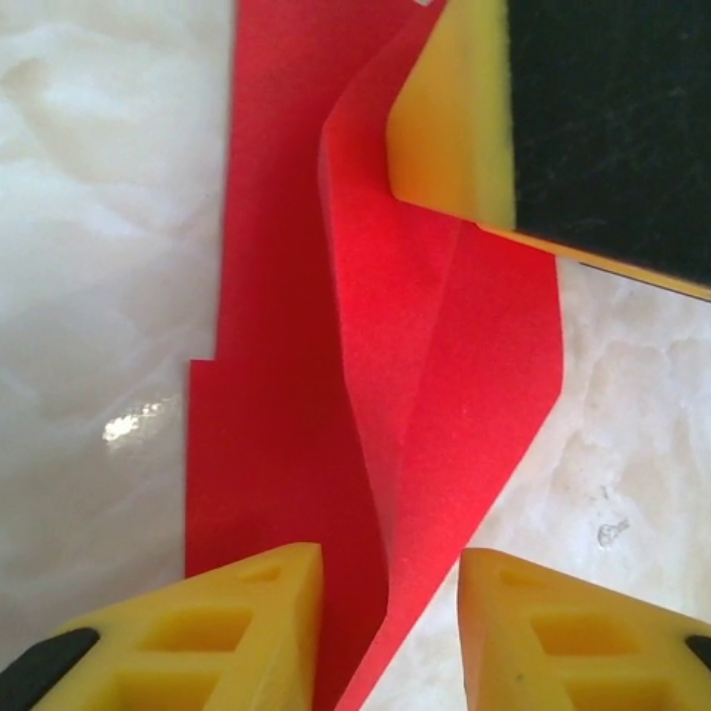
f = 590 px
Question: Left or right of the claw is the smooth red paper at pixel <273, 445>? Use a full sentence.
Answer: For alignment with the smooth red paper at pixel <273, 445>, the direction of travel is left.

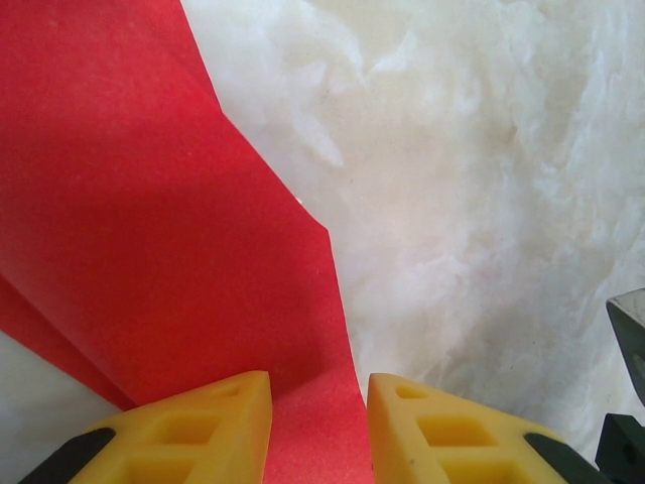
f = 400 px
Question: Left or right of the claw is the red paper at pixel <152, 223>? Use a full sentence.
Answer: For alignment with the red paper at pixel <152, 223>, the direction of travel is left.

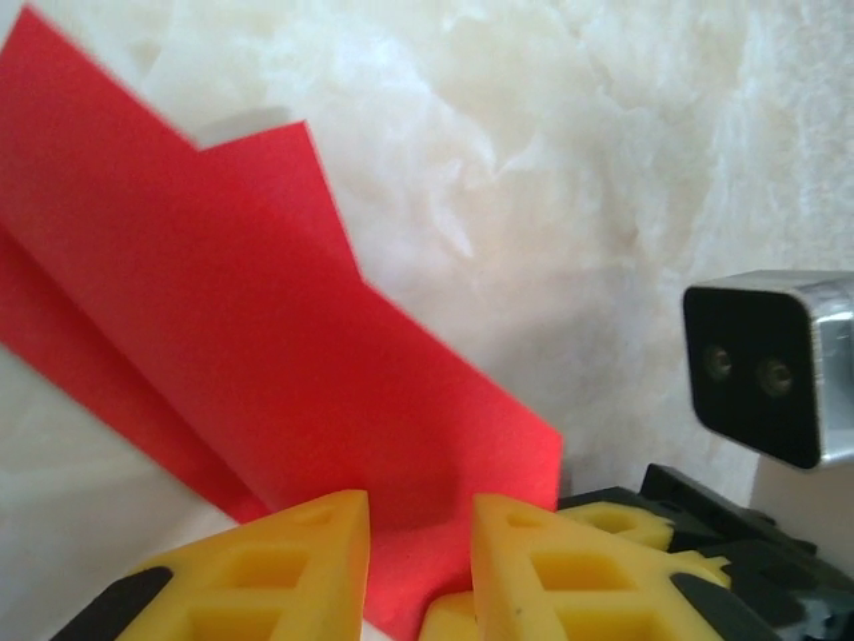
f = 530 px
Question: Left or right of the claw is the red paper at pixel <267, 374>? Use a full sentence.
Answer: For alignment with the red paper at pixel <267, 374>, the direction of travel is left.

